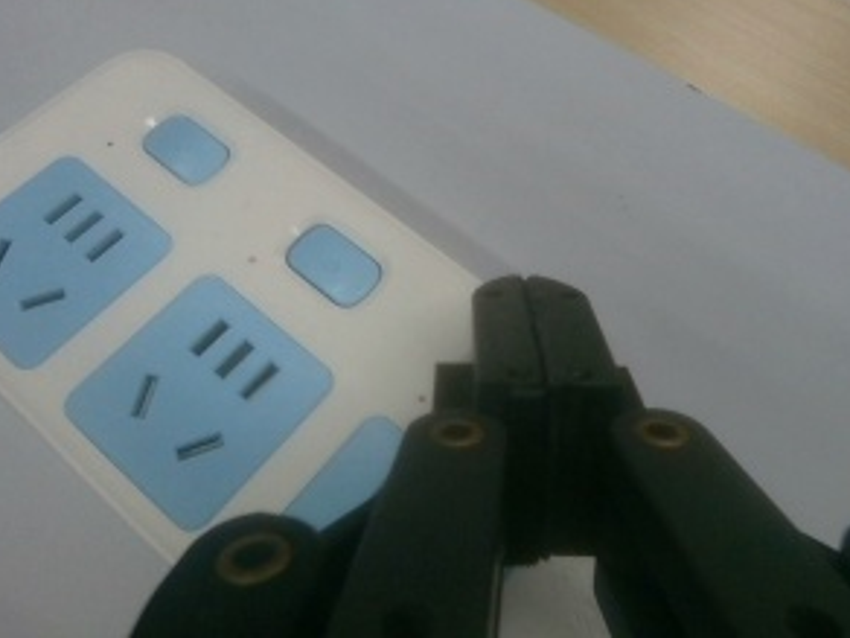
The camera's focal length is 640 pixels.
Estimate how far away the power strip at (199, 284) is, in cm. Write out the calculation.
Actual size ~ 6.9 cm
Edges: (47, 437), (319, 165)
Size in pixels = sqrt((319 - 47)**2 + (437 - 165)**2) = 385 px
Depth = focal length * actual size / size in pixels = 640 * 6.9 / 385 = 11.5 cm
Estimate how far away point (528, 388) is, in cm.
7.8
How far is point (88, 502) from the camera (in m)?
0.129
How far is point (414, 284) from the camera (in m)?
0.121
